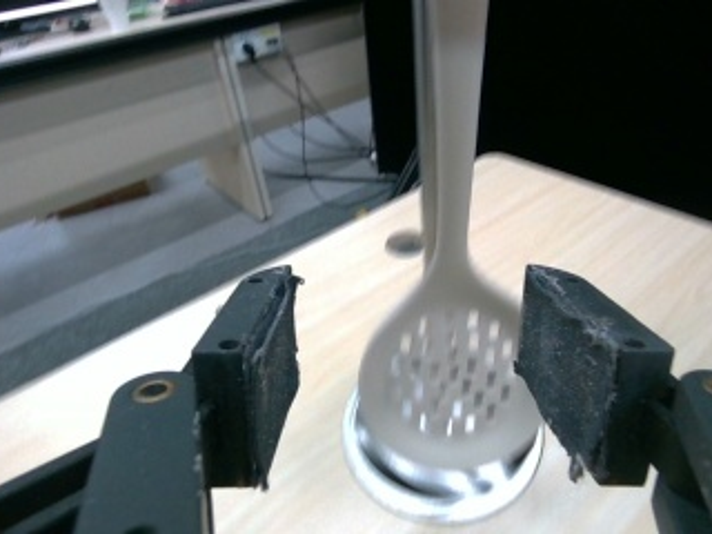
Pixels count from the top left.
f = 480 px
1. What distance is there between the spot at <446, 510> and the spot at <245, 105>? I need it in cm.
130 cm.
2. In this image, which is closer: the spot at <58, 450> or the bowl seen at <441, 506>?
The bowl seen at <441, 506>.
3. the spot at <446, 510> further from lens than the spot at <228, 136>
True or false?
False.
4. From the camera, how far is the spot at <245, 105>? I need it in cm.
139 cm.
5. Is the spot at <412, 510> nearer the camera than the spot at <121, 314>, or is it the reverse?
The spot at <412, 510>.
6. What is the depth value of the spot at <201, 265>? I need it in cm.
146 cm.
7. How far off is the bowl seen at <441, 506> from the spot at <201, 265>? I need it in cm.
127 cm.
